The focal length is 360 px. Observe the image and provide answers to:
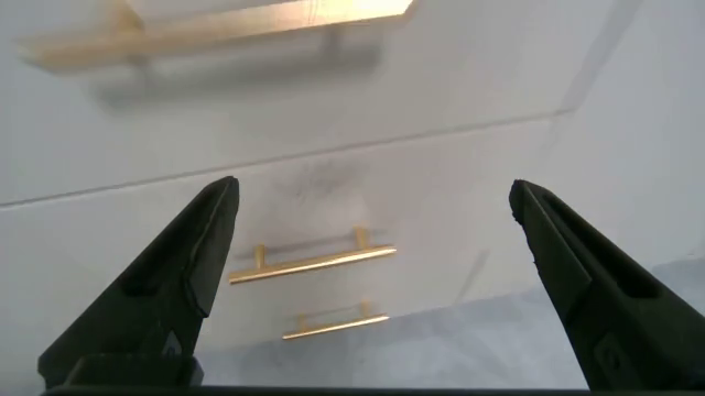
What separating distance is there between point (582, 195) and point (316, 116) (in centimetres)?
28.7

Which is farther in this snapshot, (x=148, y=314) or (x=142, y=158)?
(x=142, y=158)

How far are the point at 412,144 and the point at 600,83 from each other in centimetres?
12.4

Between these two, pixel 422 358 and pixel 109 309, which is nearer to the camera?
pixel 109 309

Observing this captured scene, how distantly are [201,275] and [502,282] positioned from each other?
52.6 centimetres

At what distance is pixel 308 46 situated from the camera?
6.74 inches

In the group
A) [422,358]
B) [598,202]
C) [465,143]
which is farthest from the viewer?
[422,358]

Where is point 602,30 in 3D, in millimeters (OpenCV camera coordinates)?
(138, -92, 194)

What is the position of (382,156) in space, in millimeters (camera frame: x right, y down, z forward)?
(22, -28, 247)

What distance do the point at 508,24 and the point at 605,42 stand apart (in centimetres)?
6.7

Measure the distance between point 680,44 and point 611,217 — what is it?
250 millimetres

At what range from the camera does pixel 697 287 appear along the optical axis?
0.705 metres

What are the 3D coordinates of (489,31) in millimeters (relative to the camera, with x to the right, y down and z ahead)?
(72, -86, 183)

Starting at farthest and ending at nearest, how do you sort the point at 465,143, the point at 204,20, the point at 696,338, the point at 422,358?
1. the point at 422,358
2. the point at 465,143
3. the point at 204,20
4. the point at 696,338

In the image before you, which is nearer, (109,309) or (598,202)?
(109,309)

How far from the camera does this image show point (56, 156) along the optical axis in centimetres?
19.7

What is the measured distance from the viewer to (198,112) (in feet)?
0.625

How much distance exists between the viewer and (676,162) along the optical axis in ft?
1.081

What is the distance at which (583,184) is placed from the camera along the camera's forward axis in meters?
0.330

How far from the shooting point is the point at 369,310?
0.518 metres

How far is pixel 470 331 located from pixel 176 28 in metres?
0.712

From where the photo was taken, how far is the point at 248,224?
0.284 m

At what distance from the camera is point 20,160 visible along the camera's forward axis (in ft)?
0.639
